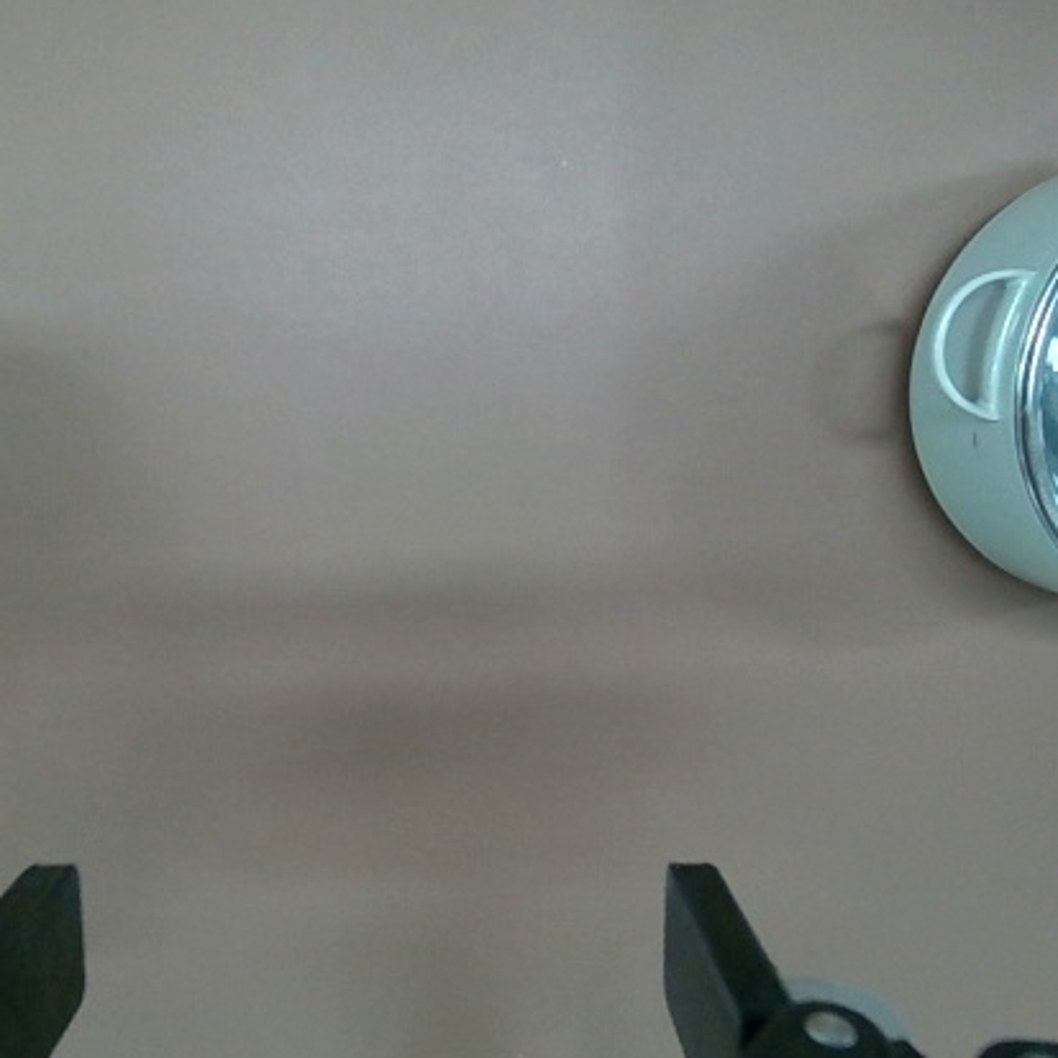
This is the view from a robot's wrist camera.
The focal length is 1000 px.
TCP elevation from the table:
44.7 cm
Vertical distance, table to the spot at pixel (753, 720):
0.0 cm
